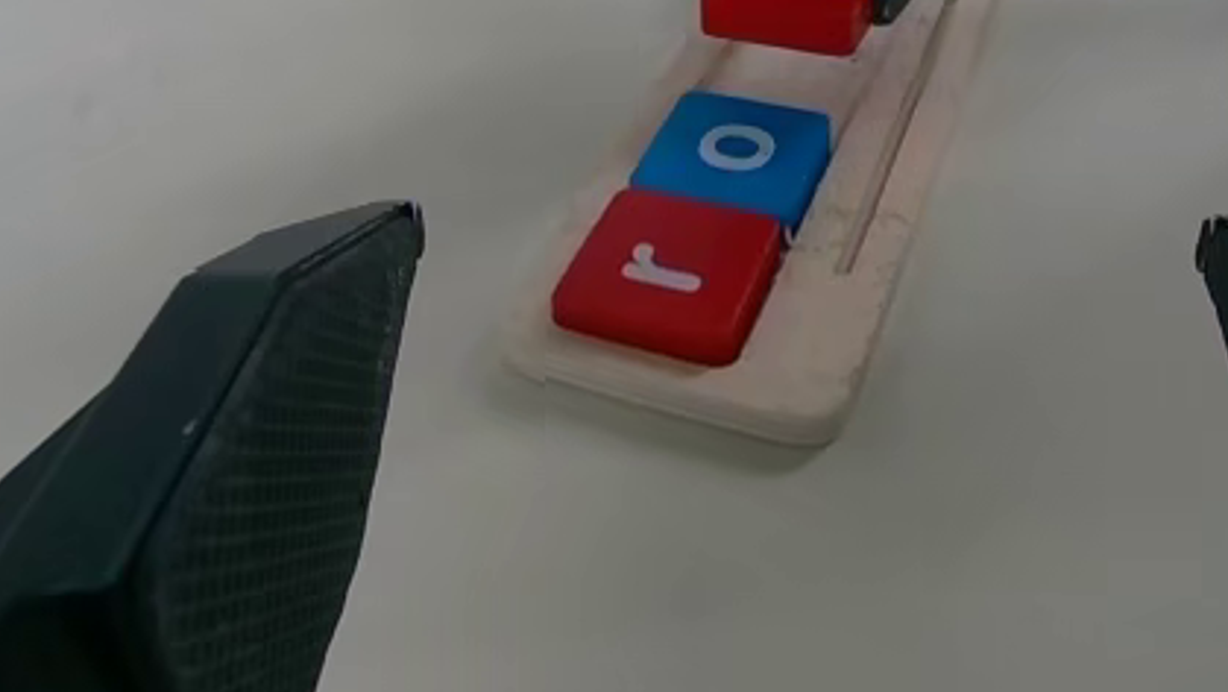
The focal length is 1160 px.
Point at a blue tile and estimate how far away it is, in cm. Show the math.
Position in the image: (728, 151)
Endpoints: (659, 130), (820, 175)
Size in pixels = √((820 - 659)² + (175 - 130)²) = 167 px
Physical size ≈ 2.9 cm
Distance = focal length × physical size / size in pixels = 1160 × 2.9 / 167 = 20.1 cm
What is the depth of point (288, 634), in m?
0.071
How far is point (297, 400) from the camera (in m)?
0.072
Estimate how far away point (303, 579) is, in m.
0.073
